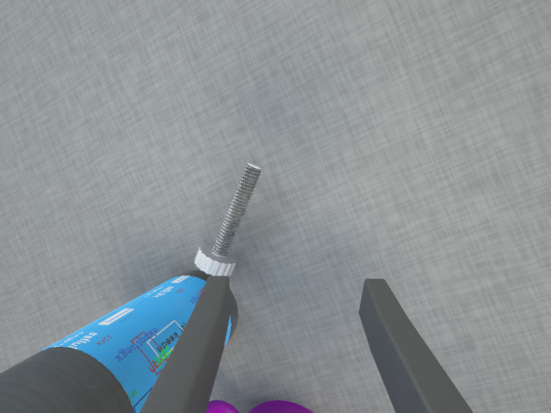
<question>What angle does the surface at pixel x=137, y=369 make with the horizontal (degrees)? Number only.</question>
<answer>90</answer>
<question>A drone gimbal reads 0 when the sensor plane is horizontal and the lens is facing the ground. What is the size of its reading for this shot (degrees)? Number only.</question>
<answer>15</answer>
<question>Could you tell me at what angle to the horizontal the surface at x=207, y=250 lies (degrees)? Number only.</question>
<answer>88</answer>
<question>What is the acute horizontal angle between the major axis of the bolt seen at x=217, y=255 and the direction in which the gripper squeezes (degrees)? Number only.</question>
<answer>67</answer>
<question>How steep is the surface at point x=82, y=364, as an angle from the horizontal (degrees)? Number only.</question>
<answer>90</answer>
